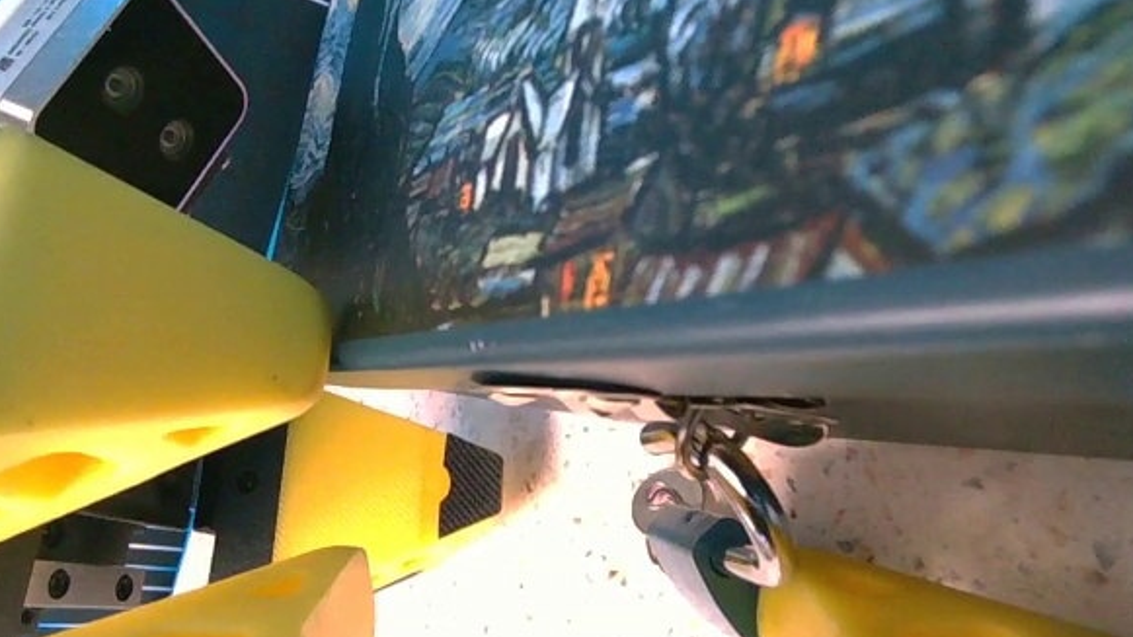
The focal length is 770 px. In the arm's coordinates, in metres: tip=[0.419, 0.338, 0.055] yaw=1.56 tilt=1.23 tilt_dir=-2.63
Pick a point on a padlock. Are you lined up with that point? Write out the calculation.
Padlock: at (689, 552)
Spot straight below the gripper: (687, 594)
Offset right in the picture: about 0.005 m
Offset up in the picture: about 0.005 m
Picture right, in the arm's axes = (cos(yaw), sin(yaw)) = (cos(1.56), sin(1.56)) = (0.011, 1.000)
Picture up, in the arm's axes = (-sin(yaw), cos(yaw)) = (-1.000, 0.011)
Move = offset right * picture right + offset up * picture up = 0.005 * (0.011, 1.000) + 0.005 * (-1.000, 0.011) = (-0.005, 0.005) m
Goal = tip + move = (0.419, 0.338) + (-0.005, 0.005) = (0.414, 0.343) m
Length of the move = sqrt((-0.005)^2 + 0.005^2) = 0.007 m
Lined up (within 0.02 m)? 0.007 < 0.02, so yes
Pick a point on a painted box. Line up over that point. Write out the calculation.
Painted box: at (745, 41)
Spot straight below the gripper: (687, 594)
Offset right in the picture: about 0.063 m
Offset up in the picture: about 0.018 m
Picture right, in the arm's axes = (cos(yaw), sin(yaw)) = (cos(1.56), sin(1.56)) = (0.011, 1.000)
Picture up, in the arm's axes = (-sin(yaw), cos(yaw)) = (-1.000, 0.011)
Move = offset right * picture right + offset up * picture up = 0.063 * (0.011, 1.000) + 0.018 * (-1.000, 0.011) = (-0.017, 0.063) m
Goal = tip + move = (0.419, 0.338) + (-0.017, 0.063) = (0.402, 0.401) m
Length of the move = sqrt((-0.017)^2 + 0.063^2) = 0.065 m
Lined up before the move (within 0.02 m)? 0.065 >= 0.02, so no
